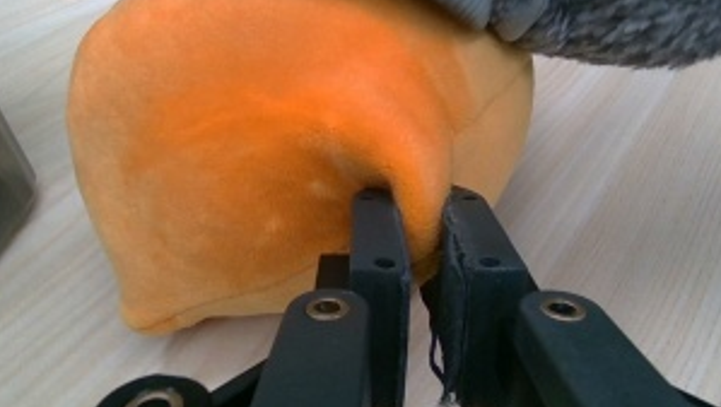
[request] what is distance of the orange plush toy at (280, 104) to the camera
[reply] roughly 9.6cm
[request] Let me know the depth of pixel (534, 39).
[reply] roughly 12.2cm
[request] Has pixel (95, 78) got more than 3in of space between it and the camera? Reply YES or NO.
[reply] YES
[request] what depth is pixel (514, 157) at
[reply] roughly 15.3cm
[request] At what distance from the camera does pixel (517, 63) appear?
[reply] roughly 12.8cm
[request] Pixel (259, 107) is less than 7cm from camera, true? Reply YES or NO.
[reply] NO
